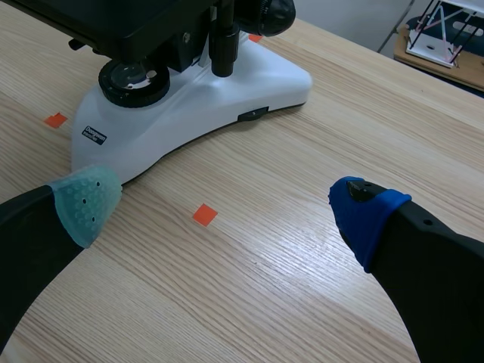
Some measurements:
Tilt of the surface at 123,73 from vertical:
86 deg
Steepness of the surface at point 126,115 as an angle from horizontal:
26 deg
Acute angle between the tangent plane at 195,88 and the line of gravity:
59 deg
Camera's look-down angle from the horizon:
60 deg
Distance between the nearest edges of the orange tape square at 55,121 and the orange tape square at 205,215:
19.6 cm
